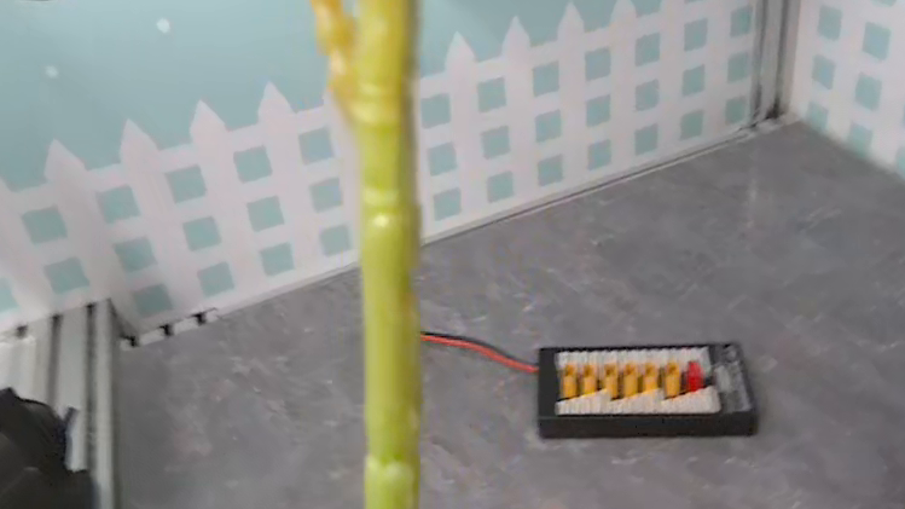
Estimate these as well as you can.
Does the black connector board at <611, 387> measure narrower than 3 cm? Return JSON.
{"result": false}

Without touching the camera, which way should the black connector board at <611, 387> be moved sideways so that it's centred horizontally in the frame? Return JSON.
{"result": "left"}

